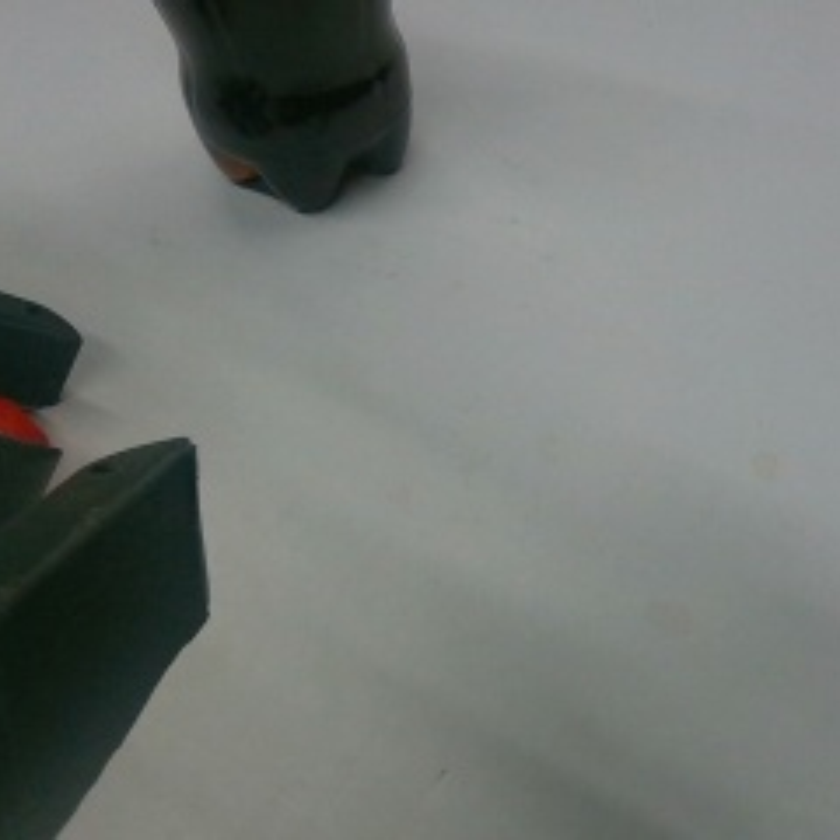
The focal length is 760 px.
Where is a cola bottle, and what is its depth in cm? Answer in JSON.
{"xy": [295, 75], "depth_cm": 18.2}
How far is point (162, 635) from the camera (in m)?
0.08
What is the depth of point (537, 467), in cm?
16.7
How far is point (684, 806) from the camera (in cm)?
12.8
